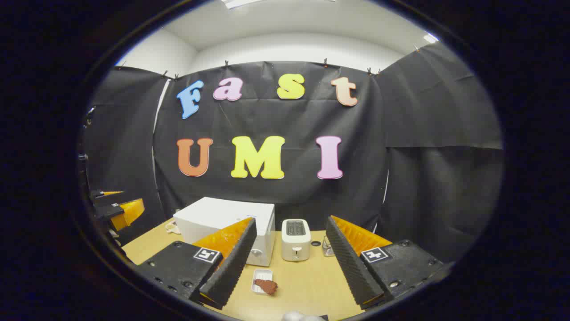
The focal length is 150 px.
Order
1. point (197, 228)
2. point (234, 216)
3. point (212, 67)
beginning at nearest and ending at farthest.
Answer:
point (197, 228)
point (234, 216)
point (212, 67)

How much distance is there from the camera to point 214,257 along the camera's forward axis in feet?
0.200

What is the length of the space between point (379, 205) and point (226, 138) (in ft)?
4.052

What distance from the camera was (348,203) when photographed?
889 mm

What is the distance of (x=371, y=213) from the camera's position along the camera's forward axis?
874 millimetres

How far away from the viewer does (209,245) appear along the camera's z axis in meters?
0.080

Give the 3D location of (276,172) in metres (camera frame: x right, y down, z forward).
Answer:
(-0.074, 0.056, 0.912)

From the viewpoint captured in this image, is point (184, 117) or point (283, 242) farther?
point (184, 117)

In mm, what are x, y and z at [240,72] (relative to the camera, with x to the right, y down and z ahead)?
(-376, -828, 845)

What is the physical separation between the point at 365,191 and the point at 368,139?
418 mm

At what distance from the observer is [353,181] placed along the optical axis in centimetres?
88.2

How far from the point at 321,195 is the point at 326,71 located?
3.517ft

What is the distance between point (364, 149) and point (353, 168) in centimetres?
17.3

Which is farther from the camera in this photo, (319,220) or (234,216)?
(319,220)

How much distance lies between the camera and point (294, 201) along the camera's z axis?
90.3cm

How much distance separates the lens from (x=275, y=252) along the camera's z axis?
1.923 ft

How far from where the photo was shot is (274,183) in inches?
35.69

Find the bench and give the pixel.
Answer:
(307,285)
